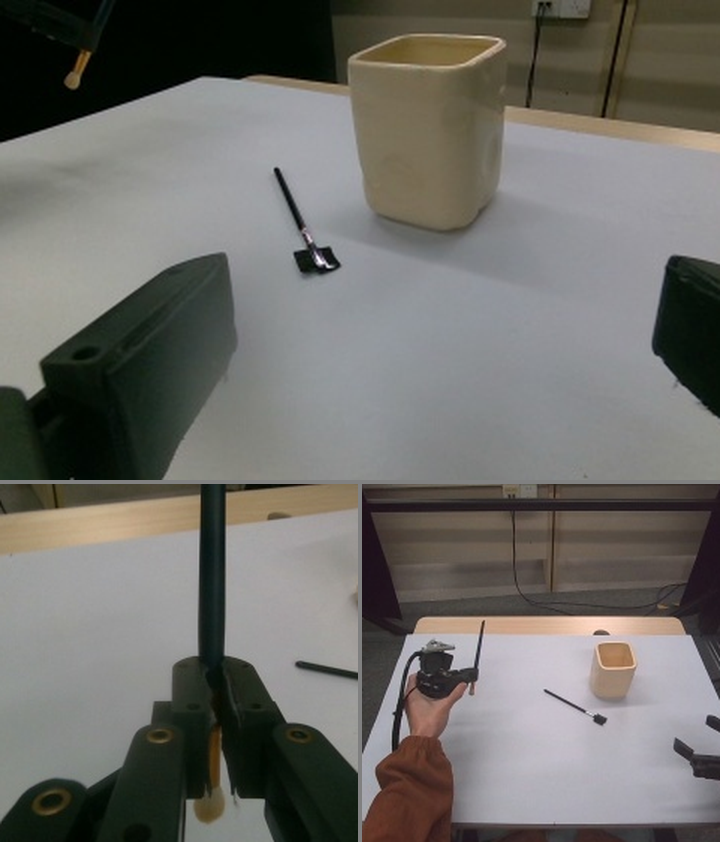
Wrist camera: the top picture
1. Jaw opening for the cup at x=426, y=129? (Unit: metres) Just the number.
0.097
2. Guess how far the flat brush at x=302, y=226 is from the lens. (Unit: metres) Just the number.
0.307
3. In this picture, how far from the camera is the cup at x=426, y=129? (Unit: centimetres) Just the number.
24.7
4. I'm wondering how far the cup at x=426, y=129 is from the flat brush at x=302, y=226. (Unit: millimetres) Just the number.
117
